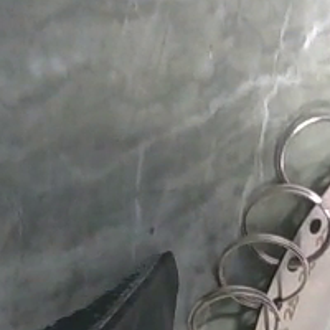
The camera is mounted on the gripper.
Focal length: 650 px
The distance from the camera to the surface at (261, 251) is 168 mm.
The z-distance from the camera to the surface at (32, 322) is 143 mm.
In this image, the depth of the surface at (325, 32) is roughly 159 mm.
Of the surface at (86, 144) and the surface at (317, 103), the lower depth value goes to the surface at (86, 144).
Along the camera's viewing axis, the surface at (301, 287) is 174 mm out.
From the look of it, the surface at (241, 88) is 152 mm from the camera.
